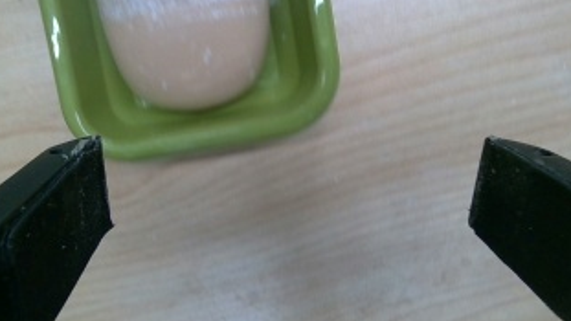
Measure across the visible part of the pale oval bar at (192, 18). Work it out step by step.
Physical size ≈ 5.5 cm
Endpoints: (101, 18), (268, 18)
Size in pixels = 268 − 101 = 167 px
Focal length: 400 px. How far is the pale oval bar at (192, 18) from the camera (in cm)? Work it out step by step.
Distance from the camera = focal length × physical size ÷ size in pixels = 400 × 5.5 ÷ 167 = 13.2 cm
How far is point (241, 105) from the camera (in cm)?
14.6
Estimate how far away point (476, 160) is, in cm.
16.7
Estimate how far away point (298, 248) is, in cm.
17.3
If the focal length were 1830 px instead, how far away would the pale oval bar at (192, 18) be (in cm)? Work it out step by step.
Distance from the camera = focal length × physical size ÷ size in pixels = 1830 × 5.5 ÷ 167 = 60.3 cm
